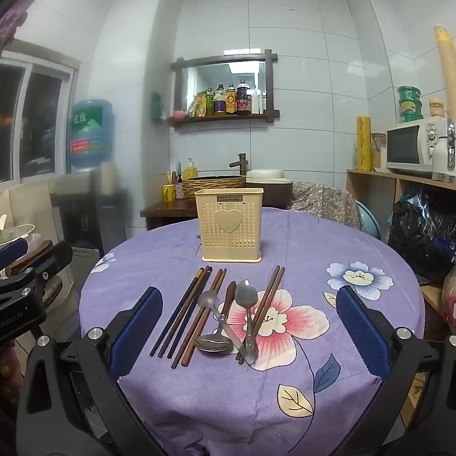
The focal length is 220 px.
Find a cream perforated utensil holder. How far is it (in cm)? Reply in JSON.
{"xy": [229, 214], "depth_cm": 43.8}
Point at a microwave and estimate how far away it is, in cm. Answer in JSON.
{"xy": [410, 141], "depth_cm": 74.7}
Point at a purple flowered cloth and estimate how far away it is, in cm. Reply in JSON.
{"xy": [311, 385], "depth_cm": 17.3}
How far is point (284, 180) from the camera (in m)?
1.000
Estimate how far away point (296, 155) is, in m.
1.407
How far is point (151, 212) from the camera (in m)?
1.086
